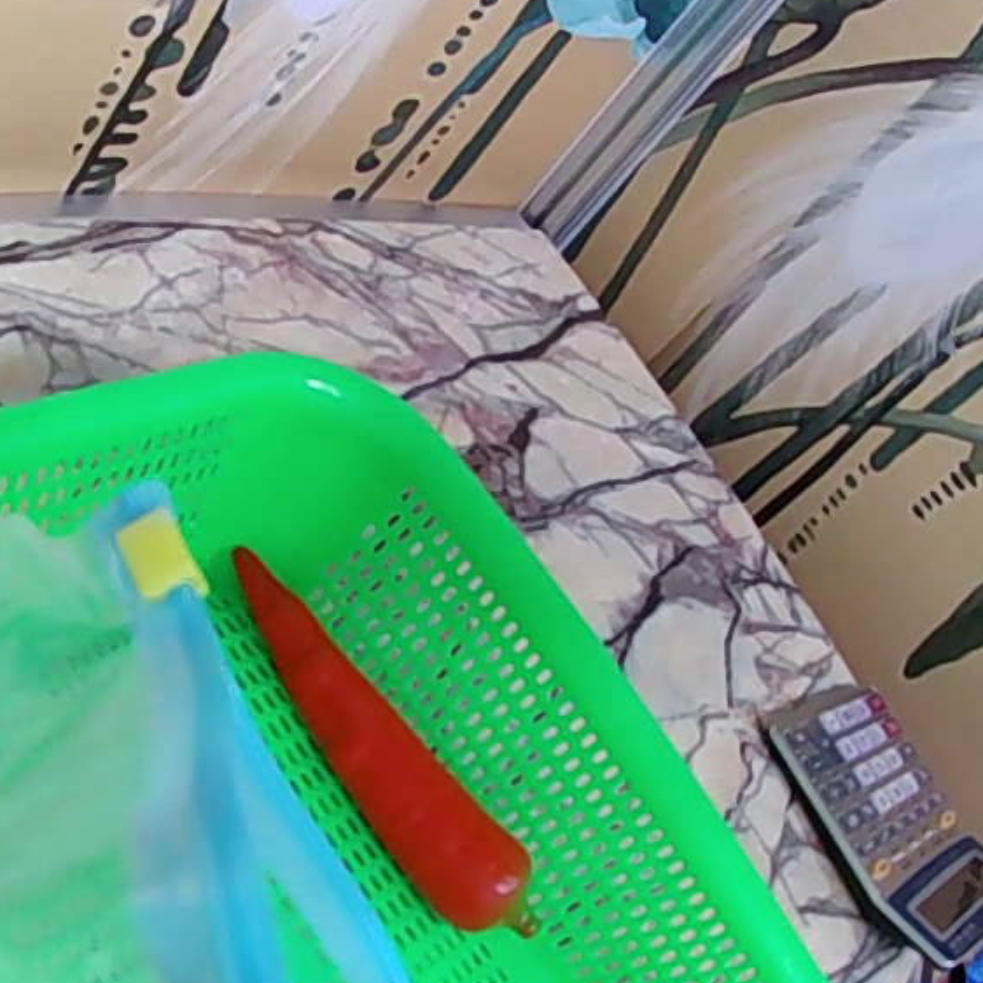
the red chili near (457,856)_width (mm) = 33
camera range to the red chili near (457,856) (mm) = 427
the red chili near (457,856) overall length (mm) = 161
